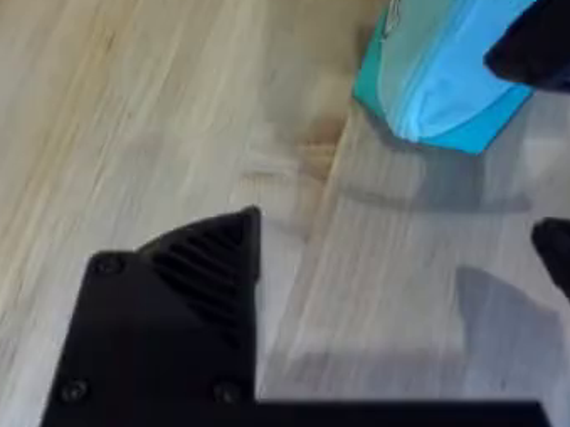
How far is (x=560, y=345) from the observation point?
29.8 centimetres

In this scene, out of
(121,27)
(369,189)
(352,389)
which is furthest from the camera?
(121,27)

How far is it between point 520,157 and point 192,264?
23.6cm

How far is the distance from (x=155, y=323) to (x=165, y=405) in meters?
0.022

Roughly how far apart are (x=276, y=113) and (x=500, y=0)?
0.425 feet

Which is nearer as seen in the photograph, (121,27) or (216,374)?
(216,374)

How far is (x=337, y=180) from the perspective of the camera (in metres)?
0.325

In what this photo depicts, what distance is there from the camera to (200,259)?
0.478 ft

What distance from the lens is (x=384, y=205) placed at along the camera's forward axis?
0.320 meters

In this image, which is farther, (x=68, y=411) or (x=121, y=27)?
(x=121, y=27)

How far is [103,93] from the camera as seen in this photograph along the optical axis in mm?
345

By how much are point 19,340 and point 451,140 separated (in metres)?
0.240

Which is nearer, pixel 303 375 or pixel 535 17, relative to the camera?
pixel 535 17

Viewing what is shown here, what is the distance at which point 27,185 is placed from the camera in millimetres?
331

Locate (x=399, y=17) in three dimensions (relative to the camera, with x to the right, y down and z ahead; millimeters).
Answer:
(56, -96, 298)

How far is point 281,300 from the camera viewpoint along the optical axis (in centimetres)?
30.8

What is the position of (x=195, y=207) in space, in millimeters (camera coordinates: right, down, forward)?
(-47, -3, 324)

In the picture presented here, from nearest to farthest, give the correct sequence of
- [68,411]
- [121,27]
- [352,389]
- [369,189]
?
[68,411] → [352,389] → [369,189] → [121,27]

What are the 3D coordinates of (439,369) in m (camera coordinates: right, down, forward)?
(0.073, 0.073, 0.297)

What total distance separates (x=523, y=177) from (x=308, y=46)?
0.137 m

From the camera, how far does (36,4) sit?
1.192 feet

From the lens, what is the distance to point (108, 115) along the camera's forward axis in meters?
0.341

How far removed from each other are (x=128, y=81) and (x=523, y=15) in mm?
216
